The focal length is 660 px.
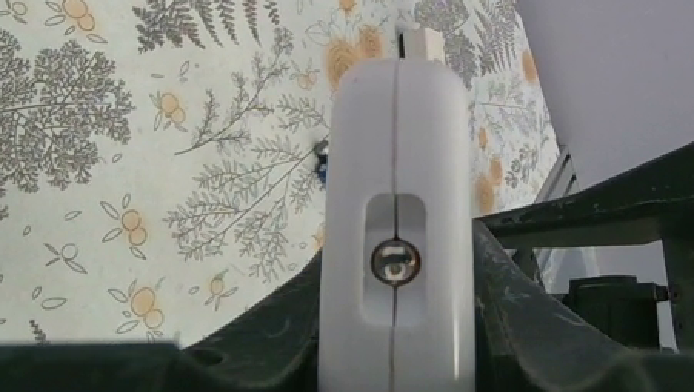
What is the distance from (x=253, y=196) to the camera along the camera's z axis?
0.37m

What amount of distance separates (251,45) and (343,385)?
336 millimetres

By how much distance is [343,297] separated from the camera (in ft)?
0.23

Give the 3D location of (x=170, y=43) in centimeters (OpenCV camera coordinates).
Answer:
(-8.7, -7.6, 33.7)

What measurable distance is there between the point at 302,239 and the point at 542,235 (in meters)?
0.23

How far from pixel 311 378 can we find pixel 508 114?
25.50 inches

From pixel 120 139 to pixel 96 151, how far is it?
14mm

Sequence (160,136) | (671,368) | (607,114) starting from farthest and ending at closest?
(607,114)
(160,136)
(671,368)

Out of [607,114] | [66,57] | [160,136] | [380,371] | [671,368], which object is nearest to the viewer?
[671,368]

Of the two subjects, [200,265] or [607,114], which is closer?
[200,265]

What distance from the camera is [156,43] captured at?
13.01 inches

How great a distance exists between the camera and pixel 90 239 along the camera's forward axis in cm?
29.5

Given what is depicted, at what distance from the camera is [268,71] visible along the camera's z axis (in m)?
0.39

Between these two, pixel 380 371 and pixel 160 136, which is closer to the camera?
pixel 380 371

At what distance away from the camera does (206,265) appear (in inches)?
13.52

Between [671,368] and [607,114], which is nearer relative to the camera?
[671,368]

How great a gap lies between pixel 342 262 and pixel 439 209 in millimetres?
12

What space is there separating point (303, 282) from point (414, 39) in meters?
0.43

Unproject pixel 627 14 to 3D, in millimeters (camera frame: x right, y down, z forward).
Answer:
(319, -206, 709)

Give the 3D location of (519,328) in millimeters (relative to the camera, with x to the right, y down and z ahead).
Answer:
(22, 17, 85)

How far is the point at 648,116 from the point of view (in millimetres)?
752

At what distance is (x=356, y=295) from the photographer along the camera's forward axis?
2.78 inches

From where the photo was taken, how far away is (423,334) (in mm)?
69
